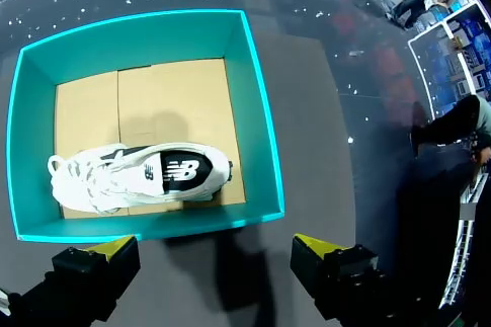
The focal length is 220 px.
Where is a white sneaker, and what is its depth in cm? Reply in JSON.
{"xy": [103, 179], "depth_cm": 26.6}
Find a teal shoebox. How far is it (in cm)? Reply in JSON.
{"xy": [146, 39], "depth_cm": 29.6}
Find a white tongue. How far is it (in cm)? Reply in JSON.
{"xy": [144, 177], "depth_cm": 26.2}
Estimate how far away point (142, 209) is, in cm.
35.1
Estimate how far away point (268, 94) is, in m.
0.42
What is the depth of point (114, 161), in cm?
27.3
